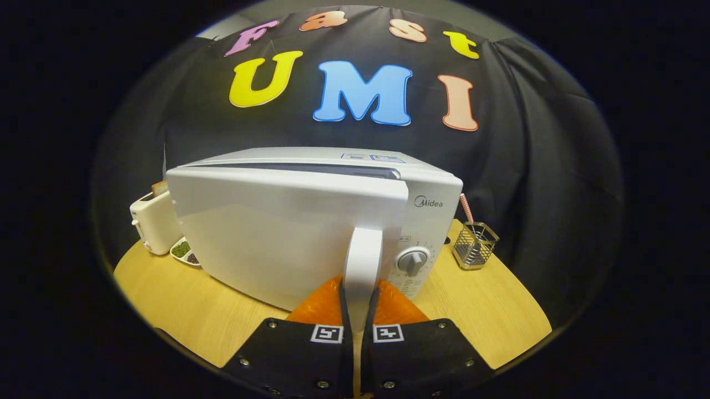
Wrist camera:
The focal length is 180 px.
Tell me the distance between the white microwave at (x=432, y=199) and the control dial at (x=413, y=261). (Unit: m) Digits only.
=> 0.088
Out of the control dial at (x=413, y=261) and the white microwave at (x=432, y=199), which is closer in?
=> white microwave
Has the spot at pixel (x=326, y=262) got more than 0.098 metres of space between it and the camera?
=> Yes
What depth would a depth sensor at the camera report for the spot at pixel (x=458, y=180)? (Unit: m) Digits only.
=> 0.165
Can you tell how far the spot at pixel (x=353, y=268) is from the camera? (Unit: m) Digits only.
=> 0.111
